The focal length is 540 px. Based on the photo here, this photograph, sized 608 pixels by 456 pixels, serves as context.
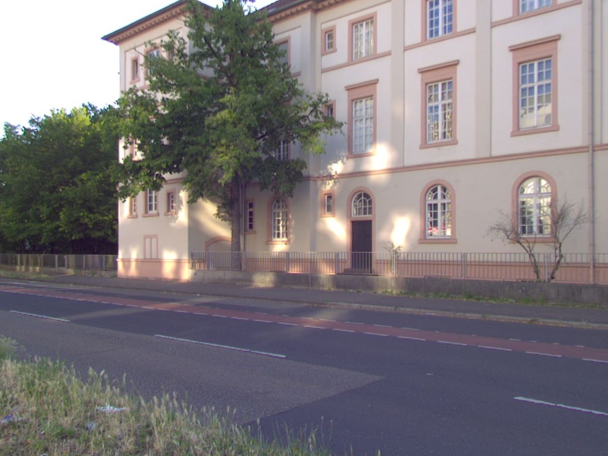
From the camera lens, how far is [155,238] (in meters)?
26.3

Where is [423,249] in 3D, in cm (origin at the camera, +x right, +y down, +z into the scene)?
(479, 83, 2219)

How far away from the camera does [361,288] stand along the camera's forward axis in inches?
748

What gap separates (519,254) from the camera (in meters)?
20.0

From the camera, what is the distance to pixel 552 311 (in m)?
14.0

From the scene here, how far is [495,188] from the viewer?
20.6m

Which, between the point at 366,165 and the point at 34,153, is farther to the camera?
the point at 34,153

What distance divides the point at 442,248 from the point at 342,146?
21.4 feet

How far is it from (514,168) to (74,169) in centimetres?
2668

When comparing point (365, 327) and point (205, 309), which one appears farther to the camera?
point (205, 309)

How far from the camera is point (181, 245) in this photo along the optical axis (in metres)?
25.0

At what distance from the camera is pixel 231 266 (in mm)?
24711

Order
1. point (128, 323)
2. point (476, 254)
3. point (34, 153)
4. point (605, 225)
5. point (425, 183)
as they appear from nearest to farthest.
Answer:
point (128, 323), point (605, 225), point (476, 254), point (425, 183), point (34, 153)

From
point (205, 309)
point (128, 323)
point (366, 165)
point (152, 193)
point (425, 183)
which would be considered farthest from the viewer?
point (152, 193)

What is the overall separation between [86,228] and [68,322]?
26.5m

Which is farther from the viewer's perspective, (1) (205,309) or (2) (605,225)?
(2) (605,225)

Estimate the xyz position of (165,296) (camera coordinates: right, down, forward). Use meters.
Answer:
(-5.13, 2.47, 19.44)

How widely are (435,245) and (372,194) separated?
11.7 ft

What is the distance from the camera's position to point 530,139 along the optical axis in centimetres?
1996

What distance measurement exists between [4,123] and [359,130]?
28596 mm

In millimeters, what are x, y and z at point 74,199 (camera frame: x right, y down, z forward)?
(-13797, -1670, 31413)

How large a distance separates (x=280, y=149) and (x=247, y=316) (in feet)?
48.7

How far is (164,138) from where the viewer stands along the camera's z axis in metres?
24.1
